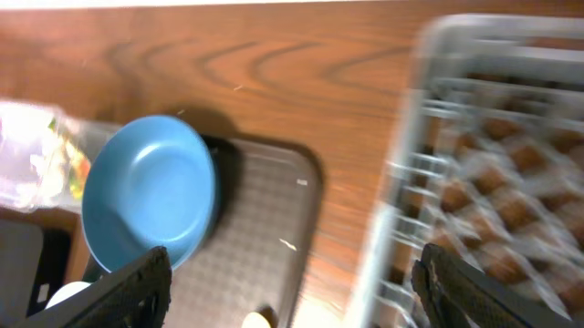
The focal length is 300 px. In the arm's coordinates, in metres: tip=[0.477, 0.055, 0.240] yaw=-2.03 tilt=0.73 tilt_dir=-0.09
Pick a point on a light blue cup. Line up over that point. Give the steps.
Light blue cup: at (151, 185)
Where the gripper would land: (359, 246)
Gap right in the picture ≈ -0.283 m
Gap up in the picture ≈ 0.080 m
Picture right, in the arm's axes = (cos(yaw), sin(yaw)) = (cos(-2.03), sin(-2.03)) = (-0.443, -0.896)
Picture up, in the arm's axes = (-sin(yaw), cos(yaw)) = (0.896, -0.443)
Move = gap right × picture right + gap up × picture up = -0.283 × (-0.443, -0.896) + 0.080 × (0.896, -0.443) = (0.197, 0.218) m
Goal = tip + move = (0.477, 0.055) + (0.197, 0.218) = (0.674, 0.273) m
Distance to move = √(0.197² + 0.218²) = 0.294 m
Lined up before the move (within 0.02 m)? 0.294 ≥ 0.02, so no
